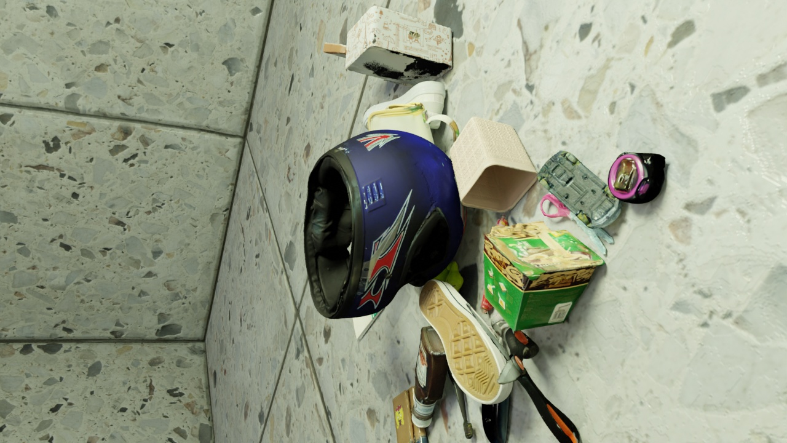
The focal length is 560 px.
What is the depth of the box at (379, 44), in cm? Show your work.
Edge pixels: (326, 43), (444, 74)
Real size ≈ 24.2 cm
Size in the image = √((444 - 326)² + (74 - 43)²) = 122 px
Depth = focal length · real size / size in the image = 560 · 24.2 / 122 = 111.1 cm
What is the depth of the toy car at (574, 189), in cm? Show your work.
Edge pixels: (547, 160), (616, 219)
Real size ≈ 11.2 cm
Size in the image = √((616 - 547)² + (219 - 160)²) = 91 px
Depth = focal length · real size / size in the image = 560 · 11.2 / 91 = 68.9 cm
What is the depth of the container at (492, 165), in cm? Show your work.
Edge pixels: (492, 120), (492, 211)
Real size ≈ 13.5 cm
Size in the image = 211 - 120 = 91 px
Depth = focal length · real size / size in the image = 560 · 13.5 / 91 = 83.1 cm
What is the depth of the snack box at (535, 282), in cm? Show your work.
Edge pixels: (483, 262), (604, 262)
Real size ≈ 15.5 cm
Size in the image = 604 - 483 = 121 px
Depth = focal length · real size / size in the image = 560 · 15.5 / 121 = 71.7 cm
